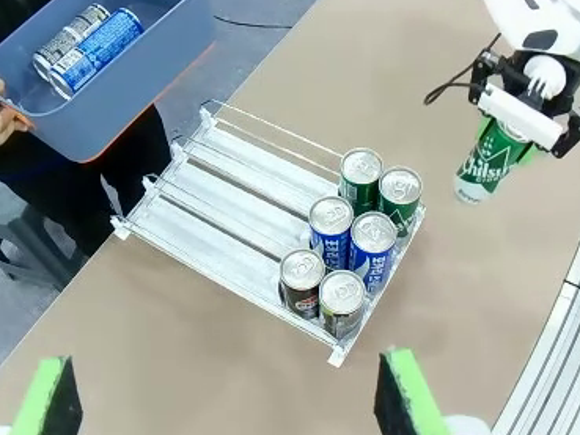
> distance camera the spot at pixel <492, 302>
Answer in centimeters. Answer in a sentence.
The estimated depth of the spot at pixel <492, 302> from the camera is 73.4 centimeters.
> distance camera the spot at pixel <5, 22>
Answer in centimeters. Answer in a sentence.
The estimated depth of the spot at pixel <5, 22> from the camera is 66.4 centimeters.
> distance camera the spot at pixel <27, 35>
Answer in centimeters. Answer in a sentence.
The estimated depth of the spot at pixel <27, 35> from the camera is 63.3 centimeters.
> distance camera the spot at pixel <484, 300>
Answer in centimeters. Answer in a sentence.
The estimated depth of the spot at pixel <484, 300> from the camera is 73.5 centimeters.
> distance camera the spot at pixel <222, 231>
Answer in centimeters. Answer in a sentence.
The estimated depth of the spot at pixel <222, 231> from the camera is 80.5 centimeters.
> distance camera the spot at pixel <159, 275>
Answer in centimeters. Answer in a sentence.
The estimated depth of the spot at pixel <159, 275> from the camera is 77.9 centimeters.
